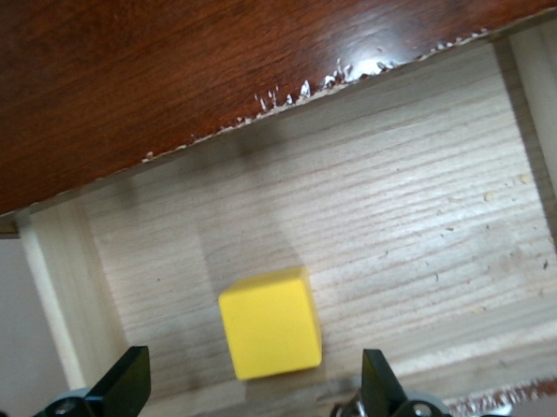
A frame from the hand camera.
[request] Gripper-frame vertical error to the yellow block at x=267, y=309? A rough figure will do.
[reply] Up 11mm.
